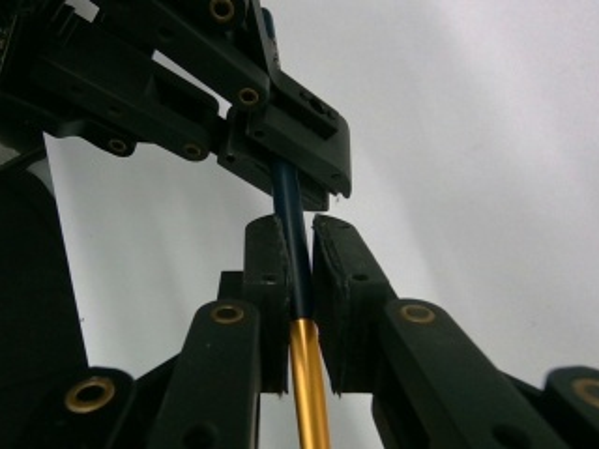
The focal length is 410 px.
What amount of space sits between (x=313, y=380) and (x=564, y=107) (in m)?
0.173

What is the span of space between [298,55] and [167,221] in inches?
4.26

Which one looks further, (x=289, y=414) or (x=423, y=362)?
(x=289, y=414)

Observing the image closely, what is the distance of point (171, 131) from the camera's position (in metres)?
0.107

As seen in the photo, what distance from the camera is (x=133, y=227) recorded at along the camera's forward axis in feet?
0.658

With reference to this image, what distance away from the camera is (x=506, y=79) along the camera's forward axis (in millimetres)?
194

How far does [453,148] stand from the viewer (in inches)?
7.49

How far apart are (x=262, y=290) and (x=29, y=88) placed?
7.9 centimetres

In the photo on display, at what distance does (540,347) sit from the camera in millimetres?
171

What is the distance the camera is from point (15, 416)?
0.205 m

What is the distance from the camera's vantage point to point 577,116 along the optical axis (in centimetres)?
18.7

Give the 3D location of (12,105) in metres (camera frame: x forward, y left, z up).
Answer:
(0.096, 0.073, 0.030)

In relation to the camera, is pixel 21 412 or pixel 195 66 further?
pixel 21 412

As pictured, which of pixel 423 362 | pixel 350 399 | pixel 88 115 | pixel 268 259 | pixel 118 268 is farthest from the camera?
pixel 118 268

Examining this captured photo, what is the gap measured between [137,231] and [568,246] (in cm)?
19.3

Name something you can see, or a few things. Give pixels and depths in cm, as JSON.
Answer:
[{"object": "thin pen", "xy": [291, 225], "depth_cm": 9.4}]

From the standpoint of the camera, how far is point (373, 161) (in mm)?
193

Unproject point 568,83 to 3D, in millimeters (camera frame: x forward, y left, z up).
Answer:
(190, -118, 62)
